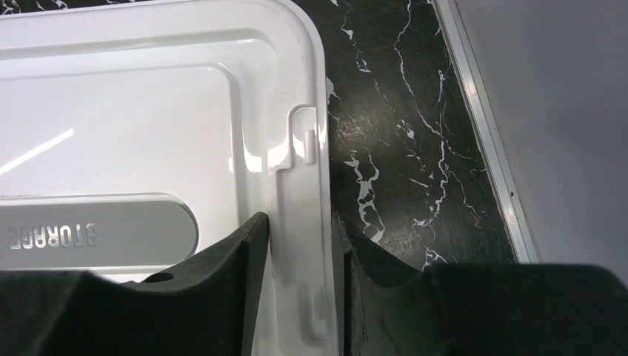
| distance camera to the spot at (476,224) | 11 inches |
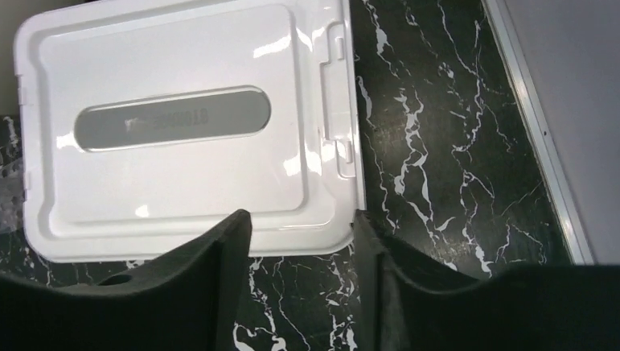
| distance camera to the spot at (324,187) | 10 inches |
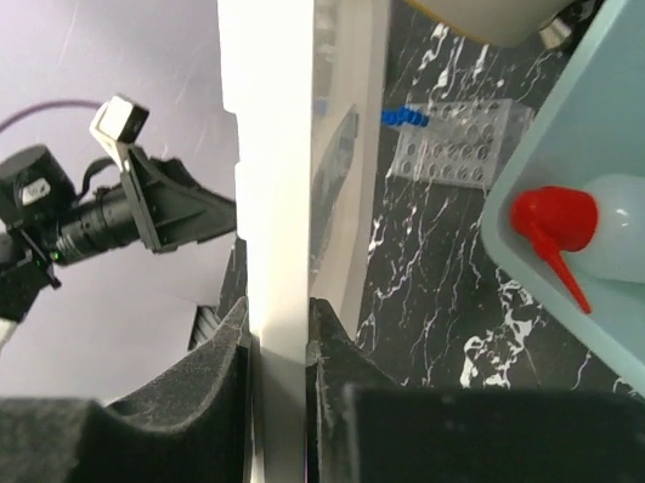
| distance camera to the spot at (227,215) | 19 inches |
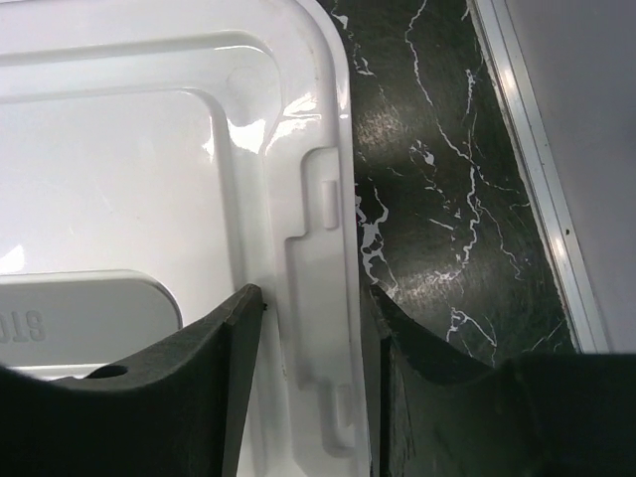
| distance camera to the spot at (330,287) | 6 inches |
